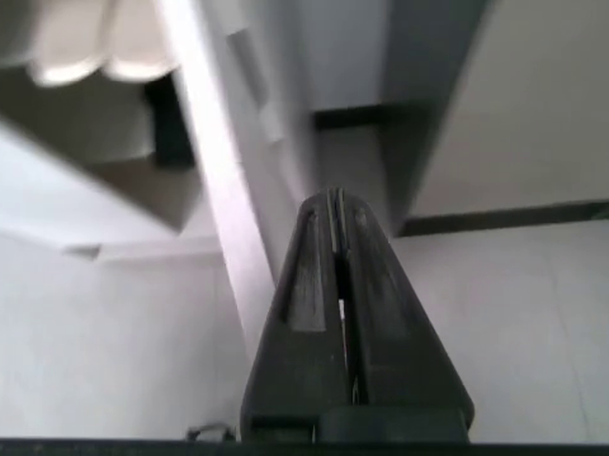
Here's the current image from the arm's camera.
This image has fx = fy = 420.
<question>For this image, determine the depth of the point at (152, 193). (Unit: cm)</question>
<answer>Roughly 84.9 cm.</answer>
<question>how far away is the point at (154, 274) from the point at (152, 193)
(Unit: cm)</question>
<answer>Roughly 26.0 cm.</answer>
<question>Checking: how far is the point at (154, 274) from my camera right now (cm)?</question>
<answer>Roughly 102.0 cm.</answer>
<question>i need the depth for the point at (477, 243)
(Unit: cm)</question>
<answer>Roughly 96.0 cm.</answer>
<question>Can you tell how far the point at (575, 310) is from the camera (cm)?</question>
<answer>Roughly 90.9 cm.</answer>
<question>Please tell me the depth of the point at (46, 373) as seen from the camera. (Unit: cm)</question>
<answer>Roughly 98.8 cm.</answer>
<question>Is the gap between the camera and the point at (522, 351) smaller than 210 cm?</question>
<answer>Yes.</answer>
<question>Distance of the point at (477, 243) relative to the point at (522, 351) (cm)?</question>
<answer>Roughly 25.3 cm.</answer>
